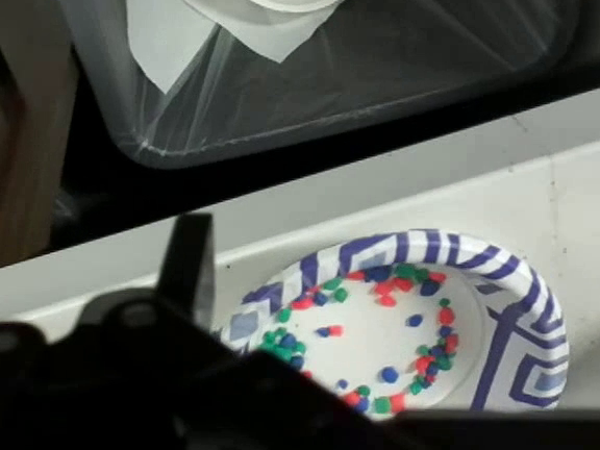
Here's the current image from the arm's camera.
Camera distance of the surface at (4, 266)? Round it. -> 32 centimetres
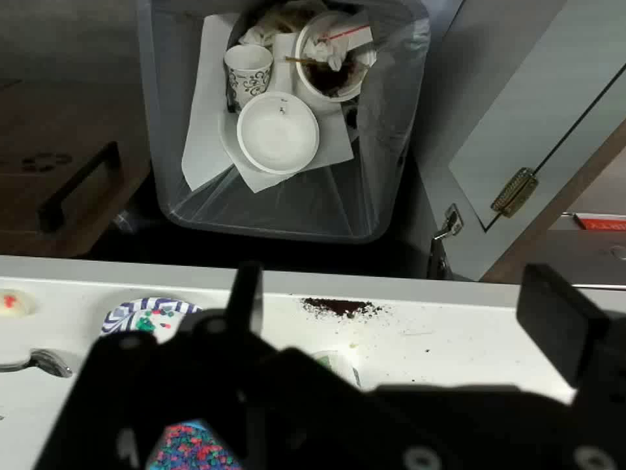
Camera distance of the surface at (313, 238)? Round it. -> 82 centimetres
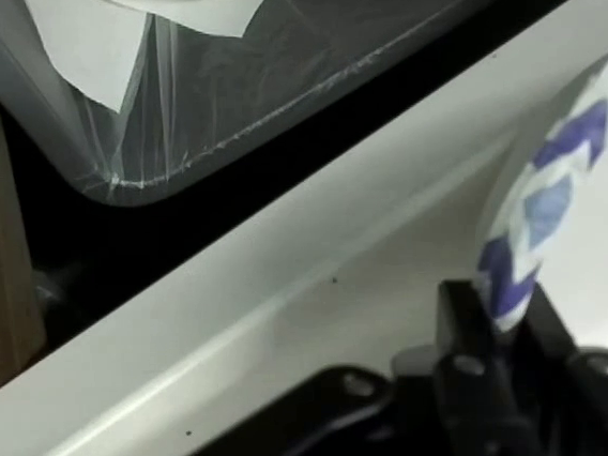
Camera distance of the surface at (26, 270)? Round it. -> 31 centimetres
